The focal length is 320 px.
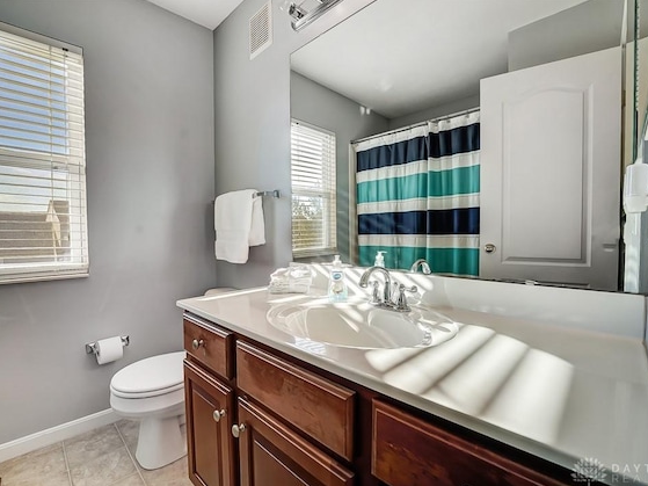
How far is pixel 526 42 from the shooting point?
0.91 m

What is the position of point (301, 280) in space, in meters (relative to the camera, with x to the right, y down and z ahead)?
(-0.10, 0.17, 1.45)

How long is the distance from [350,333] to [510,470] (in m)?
0.64

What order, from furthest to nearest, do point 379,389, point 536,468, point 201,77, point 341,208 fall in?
point 201,77 → point 341,208 → point 379,389 → point 536,468

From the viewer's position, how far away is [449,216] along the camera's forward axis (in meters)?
1.08

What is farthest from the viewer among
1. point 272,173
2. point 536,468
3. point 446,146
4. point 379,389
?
point 272,173

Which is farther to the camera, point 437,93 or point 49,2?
point 49,2

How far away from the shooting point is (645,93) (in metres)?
0.60

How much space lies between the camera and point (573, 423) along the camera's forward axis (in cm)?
45

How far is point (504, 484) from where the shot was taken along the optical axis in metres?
0.45

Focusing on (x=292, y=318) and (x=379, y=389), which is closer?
(x=379, y=389)

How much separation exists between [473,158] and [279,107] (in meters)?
1.12

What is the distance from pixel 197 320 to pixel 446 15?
1.41 meters

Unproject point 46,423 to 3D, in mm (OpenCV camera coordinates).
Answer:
(-1452, 949, 1691)

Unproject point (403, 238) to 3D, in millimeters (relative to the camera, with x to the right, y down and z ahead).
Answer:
(310, -18, 1216)

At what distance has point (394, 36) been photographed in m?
1.23

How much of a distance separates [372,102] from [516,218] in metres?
0.73

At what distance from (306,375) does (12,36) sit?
84.6 inches

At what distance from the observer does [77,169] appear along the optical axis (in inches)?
68.7

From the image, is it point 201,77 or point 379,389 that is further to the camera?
point 201,77

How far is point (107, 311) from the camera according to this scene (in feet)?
6.09

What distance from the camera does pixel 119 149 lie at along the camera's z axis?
187cm

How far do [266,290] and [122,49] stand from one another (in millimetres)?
1682
